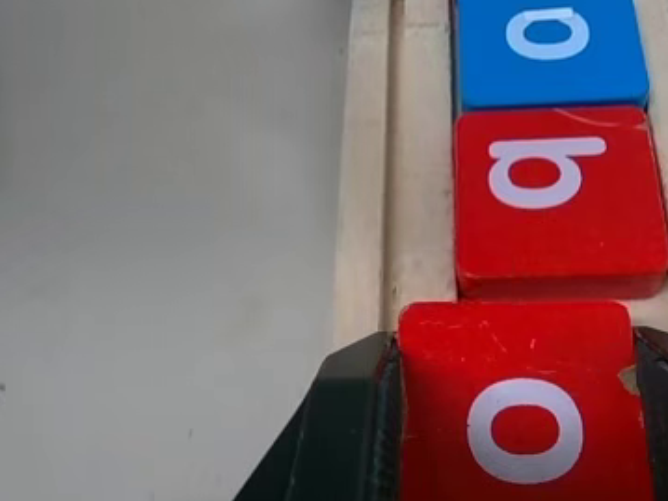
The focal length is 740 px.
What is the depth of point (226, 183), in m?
0.128
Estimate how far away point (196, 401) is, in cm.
11.0
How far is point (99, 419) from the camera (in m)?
0.110
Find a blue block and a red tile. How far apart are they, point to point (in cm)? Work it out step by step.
Blue block: at (546, 38), depth ≈ 12.5 cm
Red tile: at (523, 438), depth ≈ 8.8 cm
Difference across the image ≈ 6.1 cm
Depth difference = 12.5 - 8.8 = 3.7 cm
Total distance = √(difference across the image² + depth difference²) = √(6.1² + 3.7²) = 7.1 cm
